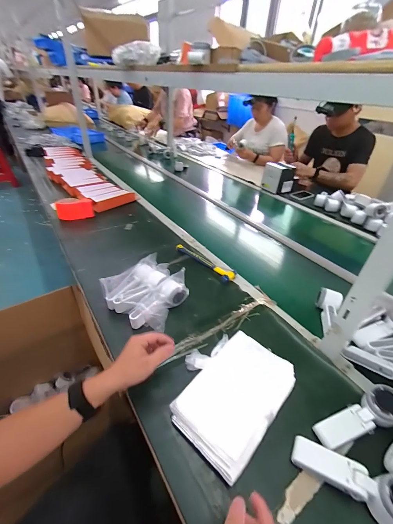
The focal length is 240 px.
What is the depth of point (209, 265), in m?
0.826
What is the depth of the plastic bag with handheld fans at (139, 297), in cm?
65.5
